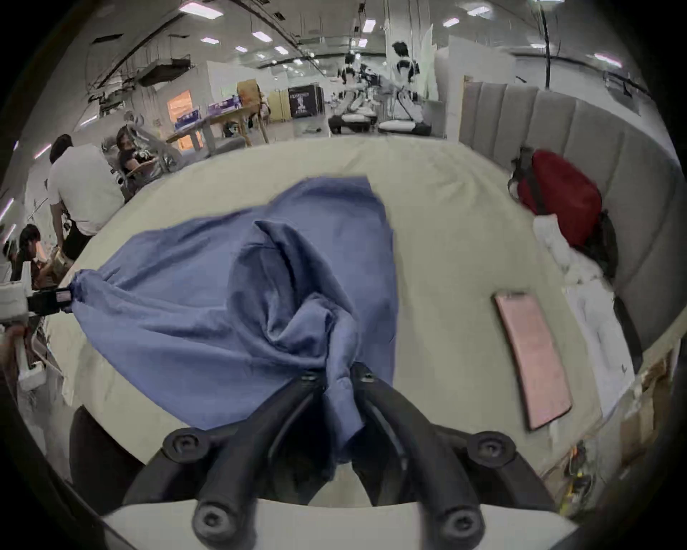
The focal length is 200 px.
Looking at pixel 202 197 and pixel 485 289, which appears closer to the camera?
pixel 485 289

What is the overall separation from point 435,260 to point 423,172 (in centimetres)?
33.0

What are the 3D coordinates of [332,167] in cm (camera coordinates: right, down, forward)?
(-2.9, -28.2, 48.7)

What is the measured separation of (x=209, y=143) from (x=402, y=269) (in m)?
1.42

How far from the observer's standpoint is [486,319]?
7.44 inches

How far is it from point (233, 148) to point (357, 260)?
4.551 ft

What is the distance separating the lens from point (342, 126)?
2835mm

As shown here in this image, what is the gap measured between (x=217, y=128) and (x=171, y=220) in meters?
6.95

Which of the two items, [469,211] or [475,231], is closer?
[475,231]

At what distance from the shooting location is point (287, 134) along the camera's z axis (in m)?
3.54

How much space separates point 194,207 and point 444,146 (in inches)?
36.40

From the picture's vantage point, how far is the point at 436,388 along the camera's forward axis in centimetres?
15.0

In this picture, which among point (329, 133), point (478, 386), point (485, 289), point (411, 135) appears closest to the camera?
point (478, 386)

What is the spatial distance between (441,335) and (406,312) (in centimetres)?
4.4

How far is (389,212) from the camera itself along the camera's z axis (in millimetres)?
330

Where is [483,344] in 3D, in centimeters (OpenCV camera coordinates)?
(14.5, 7.2, 17.1)

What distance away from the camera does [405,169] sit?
470mm

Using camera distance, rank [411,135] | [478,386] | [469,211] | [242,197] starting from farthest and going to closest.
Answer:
[411,135] > [242,197] > [469,211] > [478,386]

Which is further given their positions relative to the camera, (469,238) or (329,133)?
(329,133)

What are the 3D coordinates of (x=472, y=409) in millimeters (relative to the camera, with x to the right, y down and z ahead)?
(115, 119, 131)

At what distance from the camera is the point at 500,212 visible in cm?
33.1

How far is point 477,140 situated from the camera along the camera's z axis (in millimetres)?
623

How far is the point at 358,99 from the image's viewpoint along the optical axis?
8.675 feet
